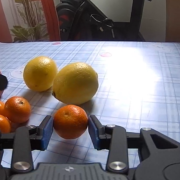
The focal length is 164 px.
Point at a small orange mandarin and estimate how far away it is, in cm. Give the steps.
Pixel: (70, 121)
Edge pixels: (70, 104), (70, 139)
Size in pixels = 139 − 104 = 35 px
Actual size ≈ 3.0 cm
Distance = focal length × actual size / size in pixels = 164 × 3.0 / 35 = 14.1 cm
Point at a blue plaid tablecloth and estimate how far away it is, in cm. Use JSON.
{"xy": [157, 87], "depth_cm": 22.8}
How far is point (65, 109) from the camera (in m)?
0.14
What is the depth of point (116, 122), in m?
0.19
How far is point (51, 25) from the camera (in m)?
1.17
